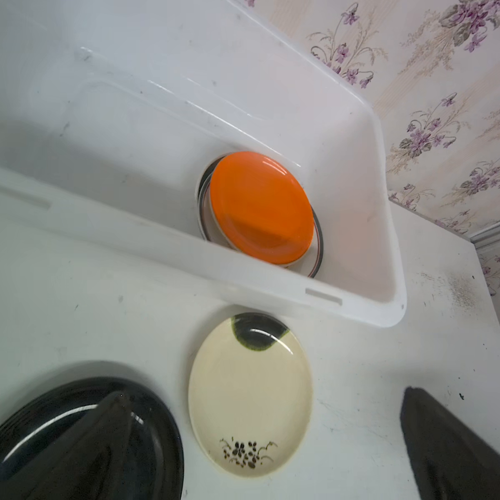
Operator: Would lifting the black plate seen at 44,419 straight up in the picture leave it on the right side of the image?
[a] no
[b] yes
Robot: a
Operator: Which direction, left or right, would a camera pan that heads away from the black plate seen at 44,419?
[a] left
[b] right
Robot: b
